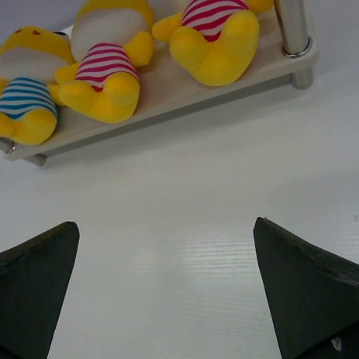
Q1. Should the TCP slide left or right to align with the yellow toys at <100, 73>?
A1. Left

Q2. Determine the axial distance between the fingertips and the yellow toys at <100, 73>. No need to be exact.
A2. Approximately 25 cm

